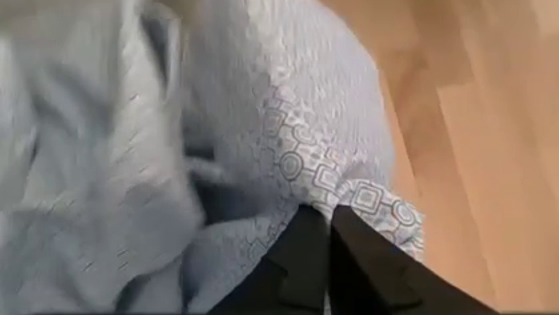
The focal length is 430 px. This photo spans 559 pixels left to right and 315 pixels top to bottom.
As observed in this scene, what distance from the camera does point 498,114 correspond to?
42.6 cm

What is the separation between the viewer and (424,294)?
6.1cm

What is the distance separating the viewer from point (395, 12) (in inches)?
16.69

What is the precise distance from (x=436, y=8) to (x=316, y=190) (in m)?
0.40

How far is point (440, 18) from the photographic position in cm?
43.1

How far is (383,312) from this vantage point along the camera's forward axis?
0.203ft

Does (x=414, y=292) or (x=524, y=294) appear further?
(x=524, y=294)

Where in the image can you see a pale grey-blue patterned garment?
(263, 112)

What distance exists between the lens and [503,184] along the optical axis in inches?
16.36

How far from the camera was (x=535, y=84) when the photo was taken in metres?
0.44

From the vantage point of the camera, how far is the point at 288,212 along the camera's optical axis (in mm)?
106

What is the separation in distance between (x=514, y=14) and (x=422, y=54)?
0.12 m

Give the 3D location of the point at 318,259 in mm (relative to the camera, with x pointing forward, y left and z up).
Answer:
(72, -7, -17)

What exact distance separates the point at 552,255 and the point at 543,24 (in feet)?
0.79

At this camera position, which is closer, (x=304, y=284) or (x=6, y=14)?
(x=304, y=284)

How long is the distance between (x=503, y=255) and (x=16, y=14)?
42.8 cm

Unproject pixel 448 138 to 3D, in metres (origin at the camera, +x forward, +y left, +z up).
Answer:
(0.414, -0.165, 0.019)

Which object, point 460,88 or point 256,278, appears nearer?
point 256,278
